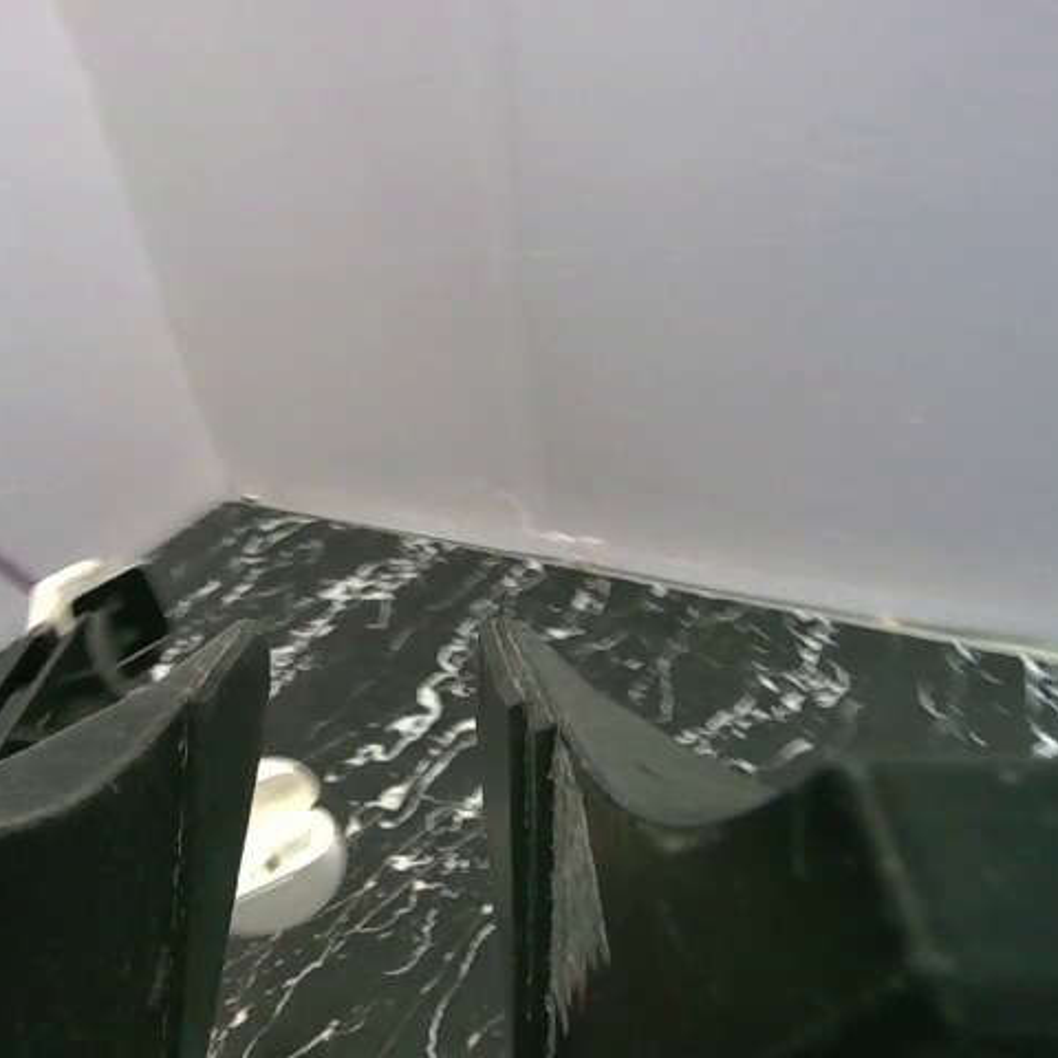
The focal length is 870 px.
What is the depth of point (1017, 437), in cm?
47.6
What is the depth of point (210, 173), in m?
0.73
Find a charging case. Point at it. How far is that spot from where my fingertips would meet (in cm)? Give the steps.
Where the fingertips would meet: pixel (371, 635), depth ≈ 14.9 cm
Charging case: pixel (292, 860), depth ≈ 27.1 cm
Ahead = object depth − fingertip depth = 27.1 − 14.9 = 12.2 cm
Right of the fingertips ≈ -3.2 cm
Down from the fingertips ≈ 8.5 cm
Distance = √(ahead² + right² + down²) = √(12.2² + (-3.2)² + 8.5²) = 15.2 cm
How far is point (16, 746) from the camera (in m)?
0.29
